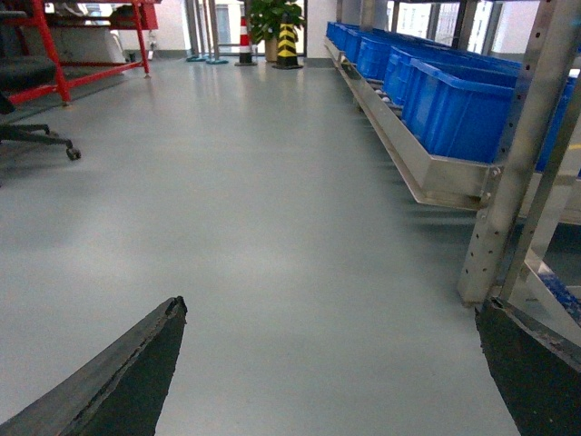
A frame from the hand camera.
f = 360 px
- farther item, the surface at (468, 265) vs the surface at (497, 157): The surface at (468, 265).
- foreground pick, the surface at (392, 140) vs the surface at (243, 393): The surface at (243, 393).
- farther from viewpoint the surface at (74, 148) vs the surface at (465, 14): The surface at (465, 14).
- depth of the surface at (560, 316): 0.633 metres.
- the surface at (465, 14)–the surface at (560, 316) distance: 2.198 metres.
